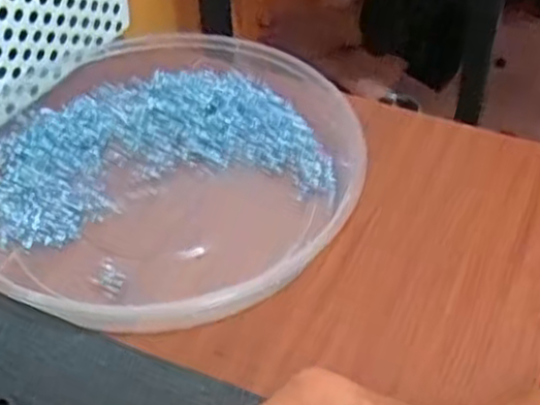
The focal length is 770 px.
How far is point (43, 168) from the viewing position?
477 millimetres

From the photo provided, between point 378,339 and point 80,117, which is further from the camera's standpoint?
point 80,117

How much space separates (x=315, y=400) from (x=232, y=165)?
0.266 m

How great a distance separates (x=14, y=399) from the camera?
353mm

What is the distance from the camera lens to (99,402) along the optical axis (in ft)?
1.158

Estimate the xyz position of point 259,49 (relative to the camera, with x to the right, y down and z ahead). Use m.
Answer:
(-0.007, -0.102, 0.512)

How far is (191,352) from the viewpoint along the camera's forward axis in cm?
38.4

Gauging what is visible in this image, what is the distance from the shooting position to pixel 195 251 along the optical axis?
17.34 inches

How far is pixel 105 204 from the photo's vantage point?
45.9 centimetres

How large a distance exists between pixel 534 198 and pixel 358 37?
0.897 meters

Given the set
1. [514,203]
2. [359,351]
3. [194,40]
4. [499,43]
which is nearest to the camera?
[359,351]

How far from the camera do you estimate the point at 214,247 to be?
0.441 meters

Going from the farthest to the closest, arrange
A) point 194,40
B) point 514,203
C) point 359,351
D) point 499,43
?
point 499,43 → point 194,40 → point 514,203 → point 359,351

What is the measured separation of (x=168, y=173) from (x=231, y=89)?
78 millimetres

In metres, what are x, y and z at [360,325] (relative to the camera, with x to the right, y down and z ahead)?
(0.047, 0.064, 0.397)

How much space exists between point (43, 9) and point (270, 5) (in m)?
0.828

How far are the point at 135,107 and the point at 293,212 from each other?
13.6cm

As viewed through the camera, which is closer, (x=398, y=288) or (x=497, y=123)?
(x=398, y=288)

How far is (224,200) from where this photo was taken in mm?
463

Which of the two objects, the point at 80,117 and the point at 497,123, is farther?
the point at 497,123

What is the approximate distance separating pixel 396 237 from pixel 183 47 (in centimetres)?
20.2

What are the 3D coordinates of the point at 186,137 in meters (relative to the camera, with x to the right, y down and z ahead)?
(-0.053, -0.041, 0.490)

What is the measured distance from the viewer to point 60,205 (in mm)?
457
